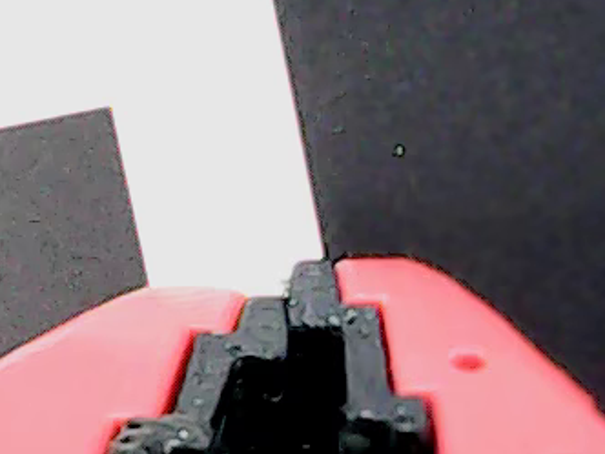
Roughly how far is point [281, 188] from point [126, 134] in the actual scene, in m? 0.013
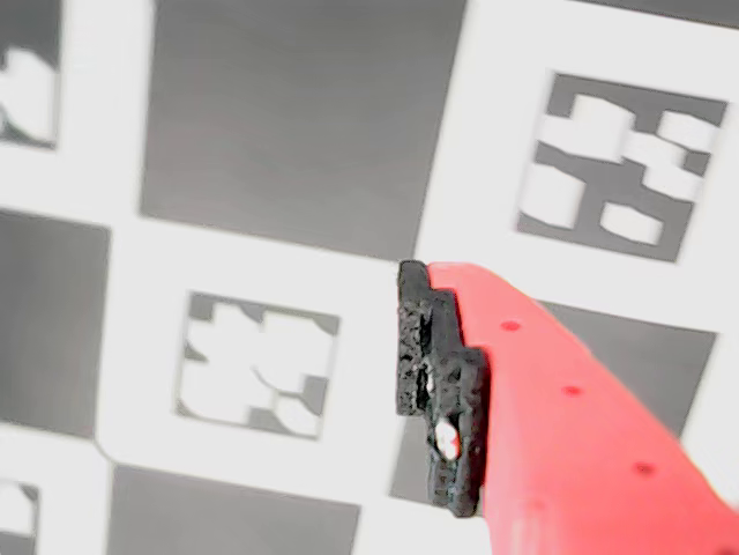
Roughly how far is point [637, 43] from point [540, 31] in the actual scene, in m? 0.020
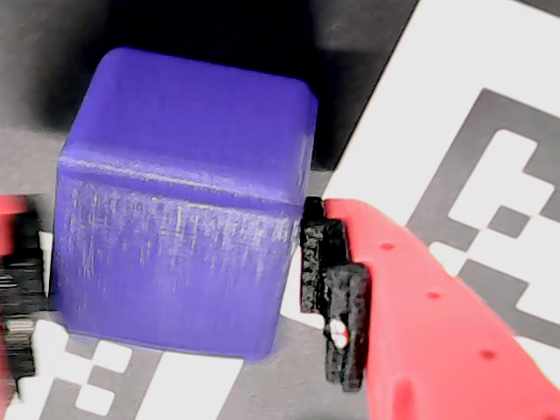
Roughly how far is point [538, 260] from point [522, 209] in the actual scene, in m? 0.008
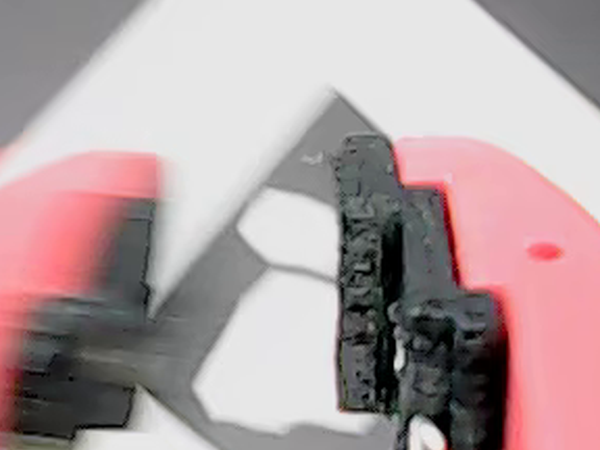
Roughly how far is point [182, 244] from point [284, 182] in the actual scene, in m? 0.014
